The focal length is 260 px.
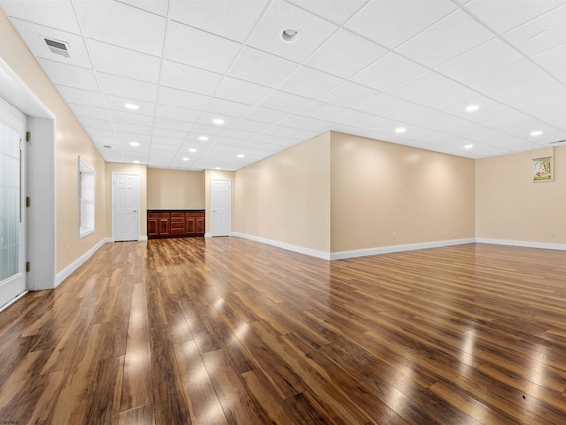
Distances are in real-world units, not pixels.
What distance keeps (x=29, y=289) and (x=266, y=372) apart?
11.6 ft

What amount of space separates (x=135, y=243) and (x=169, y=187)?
2.93 m

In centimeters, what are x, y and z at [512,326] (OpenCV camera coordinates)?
(201, 99, 218)

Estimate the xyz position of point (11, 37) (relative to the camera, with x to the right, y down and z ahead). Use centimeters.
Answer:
(-240, -156, 242)

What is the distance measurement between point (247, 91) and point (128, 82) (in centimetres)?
150

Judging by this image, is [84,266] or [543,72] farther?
[84,266]

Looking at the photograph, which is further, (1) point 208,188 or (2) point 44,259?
(1) point 208,188

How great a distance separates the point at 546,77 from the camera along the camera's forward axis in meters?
3.12

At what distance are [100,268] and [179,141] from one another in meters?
3.25

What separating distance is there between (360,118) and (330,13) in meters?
2.67

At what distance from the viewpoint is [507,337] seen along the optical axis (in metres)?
1.99

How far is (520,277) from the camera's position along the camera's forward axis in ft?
12.4

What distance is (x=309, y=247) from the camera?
6.03m

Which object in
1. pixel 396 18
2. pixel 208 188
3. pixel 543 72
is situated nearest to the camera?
pixel 396 18

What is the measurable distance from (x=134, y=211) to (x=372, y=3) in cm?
953

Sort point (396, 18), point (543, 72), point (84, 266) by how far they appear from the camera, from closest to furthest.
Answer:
1. point (396, 18)
2. point (543, 72)
3. point (84, 266)

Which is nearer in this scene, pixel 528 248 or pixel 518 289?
pixel 518 289

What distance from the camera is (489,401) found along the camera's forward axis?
51.7 inches

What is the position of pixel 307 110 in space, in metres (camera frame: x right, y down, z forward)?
(0.43, -1.70, 4.34)

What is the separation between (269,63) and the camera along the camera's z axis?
2.98 meters

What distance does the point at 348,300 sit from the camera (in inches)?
115

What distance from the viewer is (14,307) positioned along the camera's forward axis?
280 cm

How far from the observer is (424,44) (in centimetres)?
256
